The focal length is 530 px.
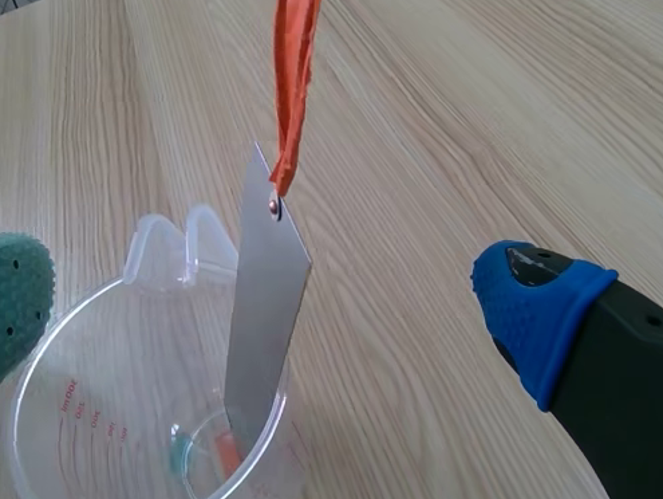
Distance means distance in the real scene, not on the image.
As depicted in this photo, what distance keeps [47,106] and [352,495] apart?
400 millimetres

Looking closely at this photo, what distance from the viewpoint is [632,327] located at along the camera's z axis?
76 millimetres

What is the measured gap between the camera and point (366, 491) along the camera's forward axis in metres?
0.216

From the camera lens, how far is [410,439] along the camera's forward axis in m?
0.225

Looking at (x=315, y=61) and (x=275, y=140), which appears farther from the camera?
(x=315, y=61)

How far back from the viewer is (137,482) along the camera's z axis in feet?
0.713

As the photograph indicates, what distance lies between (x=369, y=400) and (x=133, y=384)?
103mm

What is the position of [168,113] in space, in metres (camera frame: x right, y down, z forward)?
(-0.125, -0.104, 0.396)

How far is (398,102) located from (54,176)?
0.254m

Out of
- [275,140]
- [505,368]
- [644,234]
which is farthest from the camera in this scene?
[275,140]

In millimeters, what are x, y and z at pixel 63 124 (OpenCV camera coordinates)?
(-218, -102, 415)

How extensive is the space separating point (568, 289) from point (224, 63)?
39.1 centimetres

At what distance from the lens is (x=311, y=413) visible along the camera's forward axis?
239 millimetres

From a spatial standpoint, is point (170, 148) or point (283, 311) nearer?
point (283, 311)

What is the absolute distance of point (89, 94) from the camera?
43.2 cm

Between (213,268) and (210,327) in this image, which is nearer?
(213,268)

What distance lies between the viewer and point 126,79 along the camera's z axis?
435 mm

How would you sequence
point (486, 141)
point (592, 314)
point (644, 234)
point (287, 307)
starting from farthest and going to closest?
point (486, 141) > point (644, 234) > point (287, 307) > point (592, 314)

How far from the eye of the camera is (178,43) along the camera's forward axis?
45.5cm

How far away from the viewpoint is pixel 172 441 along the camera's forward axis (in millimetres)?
243

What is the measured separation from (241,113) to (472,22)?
186mm

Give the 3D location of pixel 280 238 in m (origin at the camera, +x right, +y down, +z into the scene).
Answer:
(-0.012, -0.003, 0.128)

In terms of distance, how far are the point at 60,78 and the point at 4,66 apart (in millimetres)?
85
